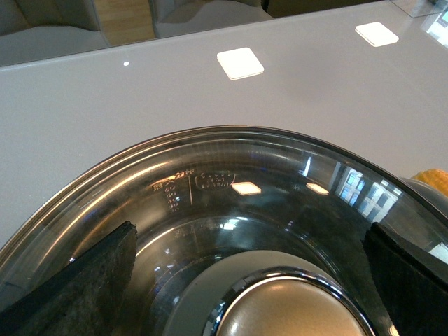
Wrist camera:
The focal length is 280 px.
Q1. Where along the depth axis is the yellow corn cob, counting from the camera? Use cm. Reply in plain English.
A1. 29.3 centimetres or so.

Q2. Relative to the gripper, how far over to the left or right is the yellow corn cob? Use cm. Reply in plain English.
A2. Maybe 21.7 centimetres right.

